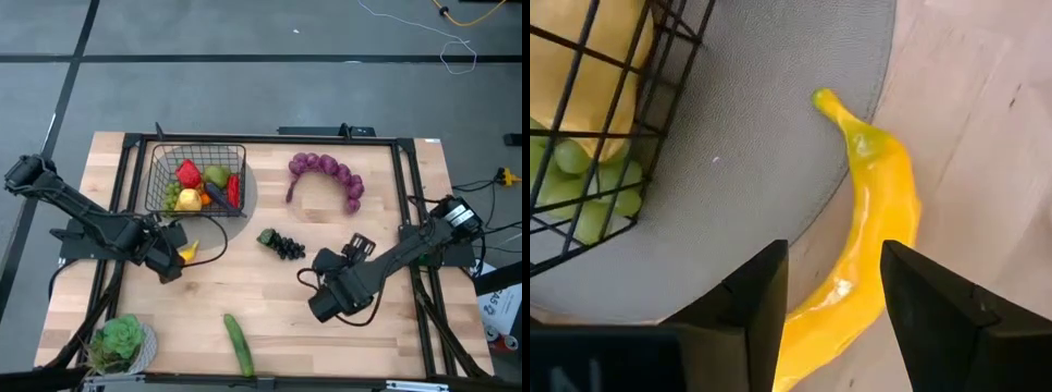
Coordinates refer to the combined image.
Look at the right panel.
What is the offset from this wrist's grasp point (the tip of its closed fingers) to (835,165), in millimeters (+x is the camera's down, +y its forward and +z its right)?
(-36, 81, 11)

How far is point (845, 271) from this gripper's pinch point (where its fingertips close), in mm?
53

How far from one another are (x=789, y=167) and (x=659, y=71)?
9.7 centimetres

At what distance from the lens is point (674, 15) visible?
0.193 metres

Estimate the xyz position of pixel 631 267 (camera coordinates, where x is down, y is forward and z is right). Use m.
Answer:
(0.045, 0.222, -0.100)

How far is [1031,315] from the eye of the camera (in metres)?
0.062

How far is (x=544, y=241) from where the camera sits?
0.765 ft

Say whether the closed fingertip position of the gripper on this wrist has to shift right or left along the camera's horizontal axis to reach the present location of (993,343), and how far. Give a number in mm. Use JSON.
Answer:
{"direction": "right", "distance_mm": 18}

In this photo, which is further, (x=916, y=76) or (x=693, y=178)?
(x=693, y=178)

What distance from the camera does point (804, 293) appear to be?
19.6cm

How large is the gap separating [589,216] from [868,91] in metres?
0.160

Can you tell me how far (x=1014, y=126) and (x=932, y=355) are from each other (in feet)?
0.471

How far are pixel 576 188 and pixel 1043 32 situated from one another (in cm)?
23.9

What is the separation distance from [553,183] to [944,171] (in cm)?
19.4

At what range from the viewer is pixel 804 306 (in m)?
0.163

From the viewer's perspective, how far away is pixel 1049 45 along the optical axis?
0.164m

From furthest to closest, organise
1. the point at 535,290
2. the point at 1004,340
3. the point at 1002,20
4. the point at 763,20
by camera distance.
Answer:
the point at 535,290, the point at 763,20, the point at 1002,20, the point at 1004,340

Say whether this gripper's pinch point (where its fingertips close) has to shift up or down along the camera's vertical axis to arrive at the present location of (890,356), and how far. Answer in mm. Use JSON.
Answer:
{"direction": "down", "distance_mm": 67}

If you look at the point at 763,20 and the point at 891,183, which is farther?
the point at 763,20

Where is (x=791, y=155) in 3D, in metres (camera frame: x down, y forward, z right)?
(-0.022, 0.195, 0.000)

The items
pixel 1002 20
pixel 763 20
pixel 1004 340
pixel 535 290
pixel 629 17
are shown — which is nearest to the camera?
pixel 1004 340

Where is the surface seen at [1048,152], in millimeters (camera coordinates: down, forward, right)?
(-21, 166, 125)

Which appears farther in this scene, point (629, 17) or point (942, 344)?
point (629, 17)

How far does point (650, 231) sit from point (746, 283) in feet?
0.528

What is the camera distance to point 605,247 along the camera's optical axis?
225mm

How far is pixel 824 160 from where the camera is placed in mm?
191

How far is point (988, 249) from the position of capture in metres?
0.174
